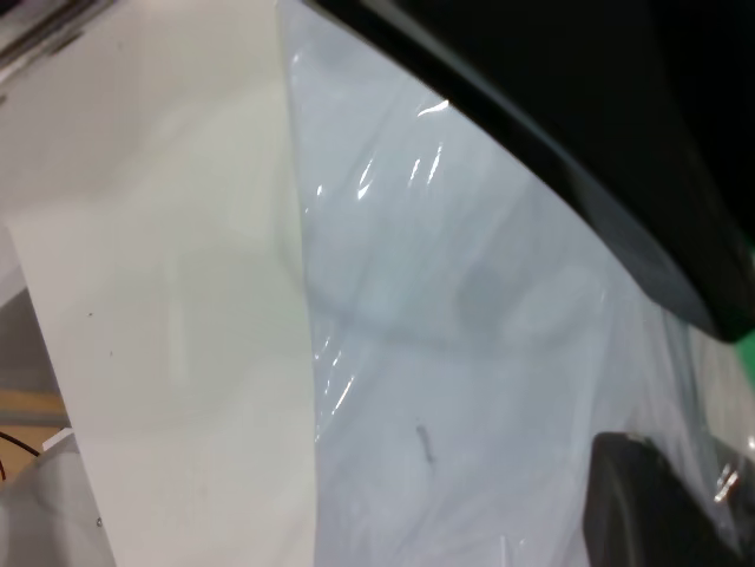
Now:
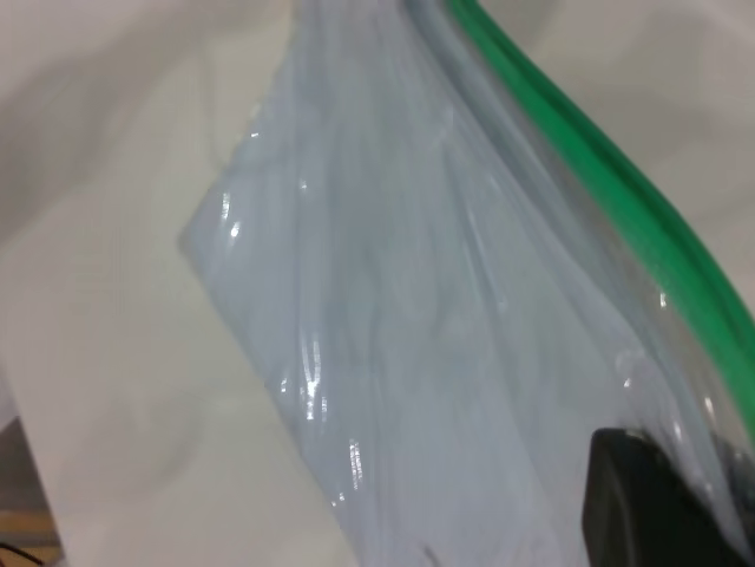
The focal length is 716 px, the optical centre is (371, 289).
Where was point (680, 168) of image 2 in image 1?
out of view
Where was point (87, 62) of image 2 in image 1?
out of view
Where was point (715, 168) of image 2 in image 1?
out of view
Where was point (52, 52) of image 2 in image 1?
out of view
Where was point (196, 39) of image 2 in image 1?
out of view
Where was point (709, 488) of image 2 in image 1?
on the gripper
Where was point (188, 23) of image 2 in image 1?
out of view
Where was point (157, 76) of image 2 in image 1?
out of view
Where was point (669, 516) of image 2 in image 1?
on the gripper
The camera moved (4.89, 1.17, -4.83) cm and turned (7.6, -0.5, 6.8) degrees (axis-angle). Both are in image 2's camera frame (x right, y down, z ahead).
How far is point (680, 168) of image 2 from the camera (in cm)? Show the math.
Same point in image 1: out of view, so can't triangulate
Estimated depth ~ 28.5 cm
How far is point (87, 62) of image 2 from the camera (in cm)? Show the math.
Same point in image 1: out of view, so can't triangulate
Estimated depth ~ 46.9 cm
